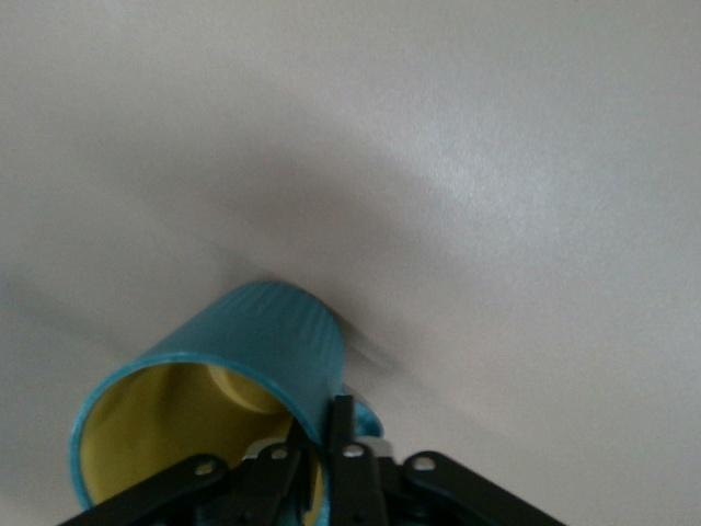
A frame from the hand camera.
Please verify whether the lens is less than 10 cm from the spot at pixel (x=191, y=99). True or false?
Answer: false
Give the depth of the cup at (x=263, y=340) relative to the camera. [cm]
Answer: 14.5 cm
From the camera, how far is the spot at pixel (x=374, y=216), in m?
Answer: 0.199 m
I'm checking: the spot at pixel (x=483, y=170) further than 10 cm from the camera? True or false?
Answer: true
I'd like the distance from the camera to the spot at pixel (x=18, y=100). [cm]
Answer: 19.8 cm
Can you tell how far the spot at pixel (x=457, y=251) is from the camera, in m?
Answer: 0.200 m
